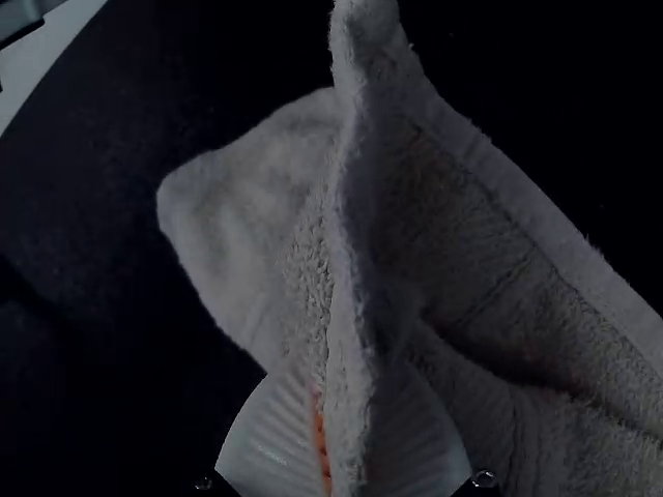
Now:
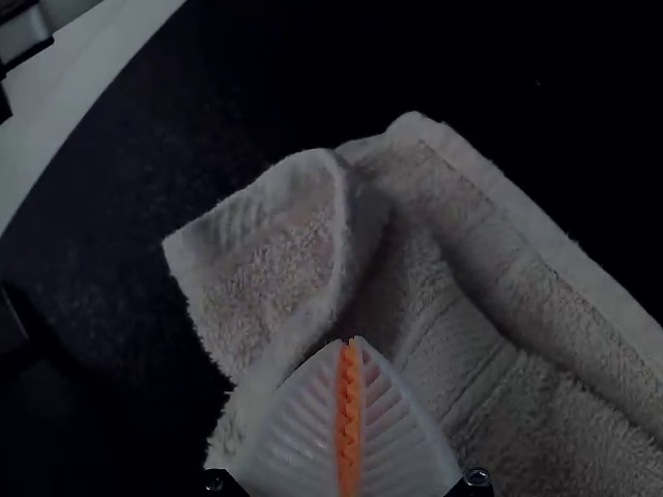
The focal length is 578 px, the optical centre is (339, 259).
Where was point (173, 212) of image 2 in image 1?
[129, 156]
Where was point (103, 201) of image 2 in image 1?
[64, 150]
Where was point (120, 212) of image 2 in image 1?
[81, 159]
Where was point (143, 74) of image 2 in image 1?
[101, 34]
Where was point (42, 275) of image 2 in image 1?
[9, 223]
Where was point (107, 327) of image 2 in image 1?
[69, 263]
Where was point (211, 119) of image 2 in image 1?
[164, 72]
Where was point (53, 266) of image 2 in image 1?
[18, 213]
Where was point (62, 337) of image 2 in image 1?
[28, 276]
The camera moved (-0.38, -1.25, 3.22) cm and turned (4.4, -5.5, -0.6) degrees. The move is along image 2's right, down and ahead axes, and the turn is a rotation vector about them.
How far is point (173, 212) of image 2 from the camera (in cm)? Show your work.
In image 1: (129, 156)
Lens distortion: too large to triangulate
Depth by eye ~ 29.7 cm
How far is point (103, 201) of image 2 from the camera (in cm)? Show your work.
In image 1: (64, 150)
Lens distortion: too large to triangulate
Depth by eye ~ 34.5 cm
